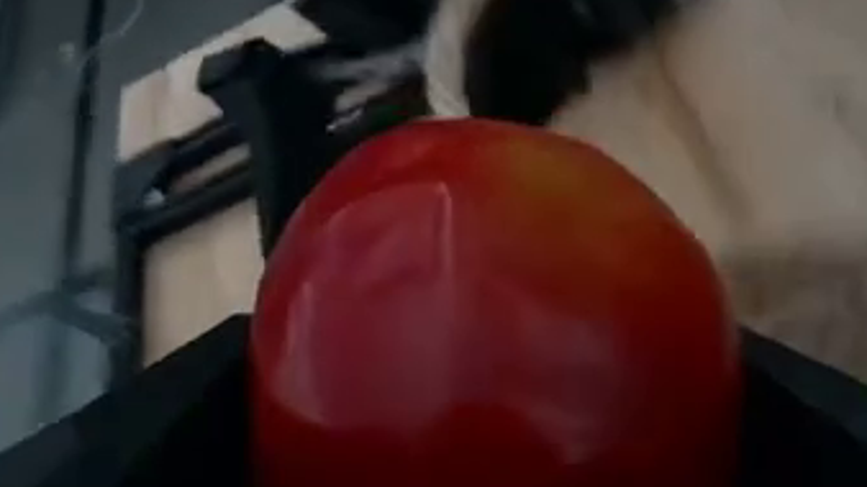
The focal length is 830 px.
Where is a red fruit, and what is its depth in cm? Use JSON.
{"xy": [496, 347], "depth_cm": 7.8}
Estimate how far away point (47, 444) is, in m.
0.068
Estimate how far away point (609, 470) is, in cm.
7.8
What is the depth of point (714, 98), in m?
0.455
